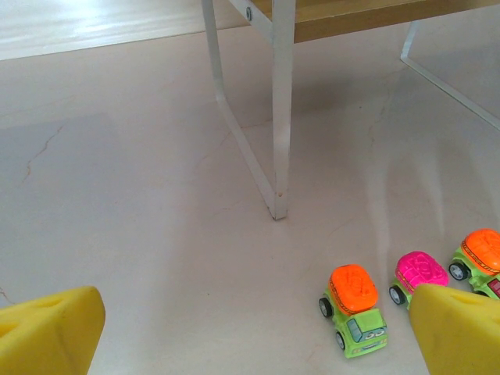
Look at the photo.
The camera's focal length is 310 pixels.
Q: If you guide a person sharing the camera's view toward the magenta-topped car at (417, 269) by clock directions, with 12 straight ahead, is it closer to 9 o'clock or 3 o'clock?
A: 3 o'clock
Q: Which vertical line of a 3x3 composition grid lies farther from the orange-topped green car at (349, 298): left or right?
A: left
